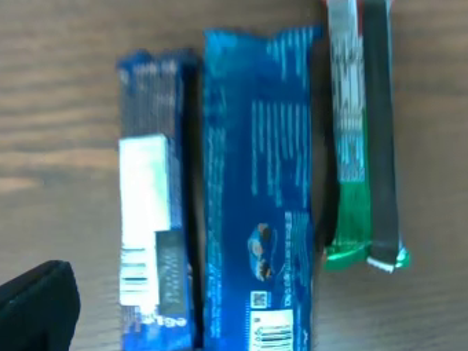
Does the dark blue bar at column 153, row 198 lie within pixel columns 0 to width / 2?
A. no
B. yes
B. yes

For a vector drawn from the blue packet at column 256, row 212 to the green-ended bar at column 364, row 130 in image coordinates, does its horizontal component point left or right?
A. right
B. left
A. right

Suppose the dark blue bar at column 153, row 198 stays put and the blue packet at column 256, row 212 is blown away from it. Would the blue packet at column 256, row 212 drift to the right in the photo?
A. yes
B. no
A. yes

